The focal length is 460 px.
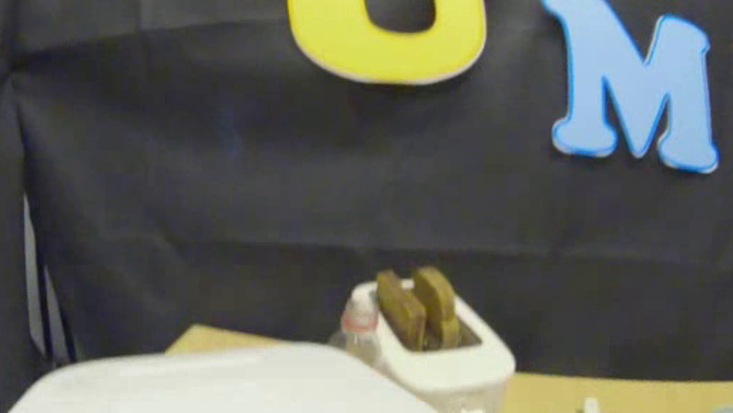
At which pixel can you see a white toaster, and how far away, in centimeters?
[439,361], 44.0 centimeters

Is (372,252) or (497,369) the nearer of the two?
(497,369)

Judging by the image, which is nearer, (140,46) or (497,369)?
(497,369)

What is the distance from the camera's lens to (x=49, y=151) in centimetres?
68.9

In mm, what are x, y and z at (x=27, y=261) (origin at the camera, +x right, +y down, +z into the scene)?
(-693, 117, 742)

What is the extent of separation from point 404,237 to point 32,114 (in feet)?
2.387

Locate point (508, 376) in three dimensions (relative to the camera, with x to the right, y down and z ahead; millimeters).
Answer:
(159, 186, 427)

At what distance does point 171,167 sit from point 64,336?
21.78 inches

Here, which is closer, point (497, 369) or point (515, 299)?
point (497, 369)

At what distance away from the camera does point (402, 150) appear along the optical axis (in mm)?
715

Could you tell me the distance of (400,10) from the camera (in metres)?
0.682

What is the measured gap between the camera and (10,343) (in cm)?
61.4

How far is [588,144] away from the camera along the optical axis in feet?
2.305

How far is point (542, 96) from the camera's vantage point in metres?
0.695

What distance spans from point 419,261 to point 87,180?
2.007ft

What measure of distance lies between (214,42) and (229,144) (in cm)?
20.1

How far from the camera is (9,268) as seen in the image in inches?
24.71

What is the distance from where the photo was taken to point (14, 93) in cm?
65.3
